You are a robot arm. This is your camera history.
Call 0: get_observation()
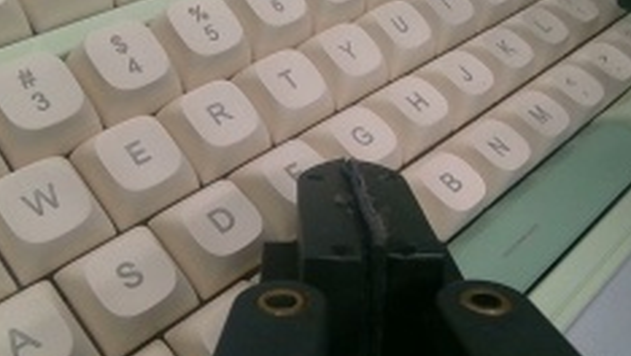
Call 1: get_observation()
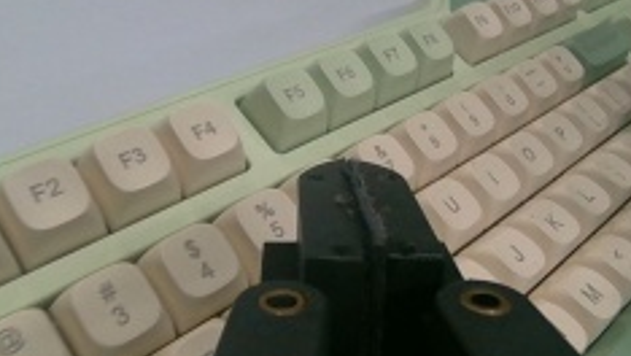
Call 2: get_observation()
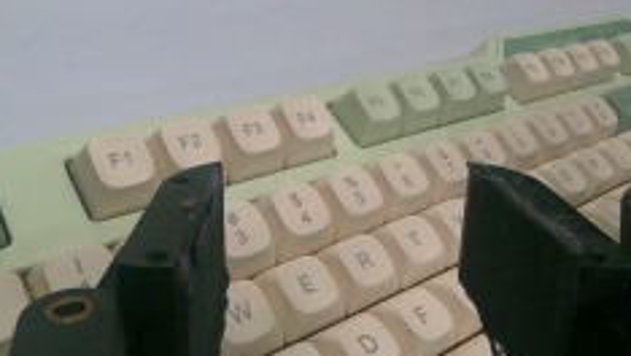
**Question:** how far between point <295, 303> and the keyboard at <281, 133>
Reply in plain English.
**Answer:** ~5.5 centimeters

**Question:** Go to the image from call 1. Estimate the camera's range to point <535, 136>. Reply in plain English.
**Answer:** Depth: 18.4 centimeters.

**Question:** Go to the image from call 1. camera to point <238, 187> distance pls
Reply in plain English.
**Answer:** The camera is 13.9 centimeters from point <238, 187>.

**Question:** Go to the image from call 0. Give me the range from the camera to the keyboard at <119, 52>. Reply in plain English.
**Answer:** 11.2 centimeters.

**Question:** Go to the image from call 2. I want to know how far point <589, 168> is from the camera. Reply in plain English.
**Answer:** Close to 21.3 centimeters.

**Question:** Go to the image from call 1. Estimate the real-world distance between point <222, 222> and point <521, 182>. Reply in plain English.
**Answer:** Roughly 9.1 centimeters in a straight line.

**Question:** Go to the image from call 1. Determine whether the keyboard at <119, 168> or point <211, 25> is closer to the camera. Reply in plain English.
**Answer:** I'd say the keyboard at <119, 168>.

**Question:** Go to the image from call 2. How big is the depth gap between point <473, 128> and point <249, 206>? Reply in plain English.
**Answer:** Around 6.7 centimeters, I think.

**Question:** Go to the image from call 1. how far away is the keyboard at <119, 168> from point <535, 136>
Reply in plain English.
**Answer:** Just about 12.5 centimeters.

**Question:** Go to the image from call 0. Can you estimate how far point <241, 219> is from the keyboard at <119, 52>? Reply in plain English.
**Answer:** Around 4.1 centimeters, point to point.

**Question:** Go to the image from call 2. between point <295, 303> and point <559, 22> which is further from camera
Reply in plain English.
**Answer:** Point <559, 22>, by depth.

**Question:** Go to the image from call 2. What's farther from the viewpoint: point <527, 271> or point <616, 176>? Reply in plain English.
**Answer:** Point <616, 176> is deeper.

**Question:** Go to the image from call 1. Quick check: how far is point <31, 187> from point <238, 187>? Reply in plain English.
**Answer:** The distance is about 4.6 centimeters.

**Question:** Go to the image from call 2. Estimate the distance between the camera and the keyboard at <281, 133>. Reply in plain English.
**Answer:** It's 16.9 centimeters away.

